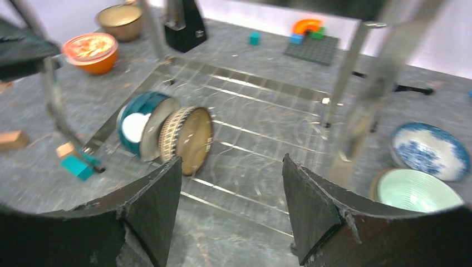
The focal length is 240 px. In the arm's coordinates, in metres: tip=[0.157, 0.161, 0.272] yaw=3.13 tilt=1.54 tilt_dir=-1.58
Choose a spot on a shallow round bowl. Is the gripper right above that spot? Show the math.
Shallow round bowl: pixel (408, 189)
Going straight down, the gripper lands at: (239, 253)
Gap right in the image ≈ 0.261 m
Gap up in the image ≈ 0.079 m
Image right, in the arm's axes = (cos(yaw), sin(yaw)) = (cos(3.13), sin(3.13)) = (-1.000, 0.012)
Image up, in the arm's axes = (-sin(yaw), cos(yaw)) = (-0.012, -1.000)
Move = gap right · image right + gap up · image up = 0.261 · (-1.000, 0.012) + 0.079 · (-0.012, -1.000) = (-0.262, -0.076) m
New position = tip + move = (0.157, 0.161) + (-0.262, -0.076) = (-0.105, 0.085) m
Distance to move = √((-0.262)² + (-0.076)²) = 0.273 m
Lined up (within 0.02 m)? 0.273 ≥ 0.02, so no
